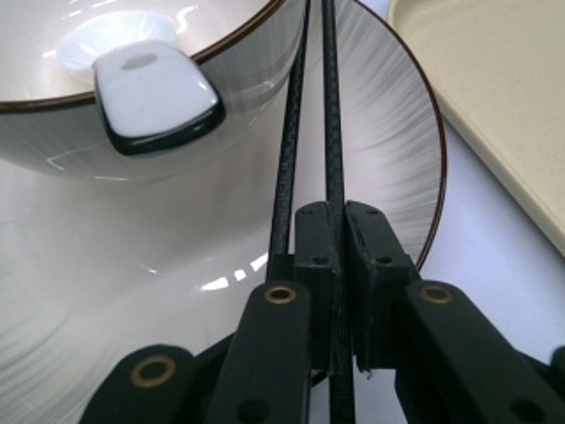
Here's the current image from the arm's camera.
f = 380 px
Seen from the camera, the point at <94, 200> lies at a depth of 14.3 centimetres.
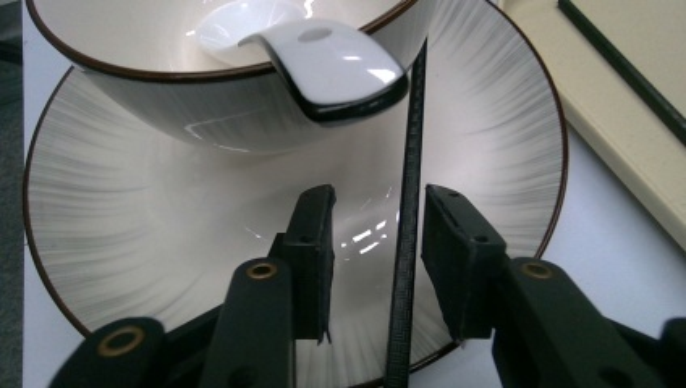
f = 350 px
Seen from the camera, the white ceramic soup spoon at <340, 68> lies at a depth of 5.4 centimetres.
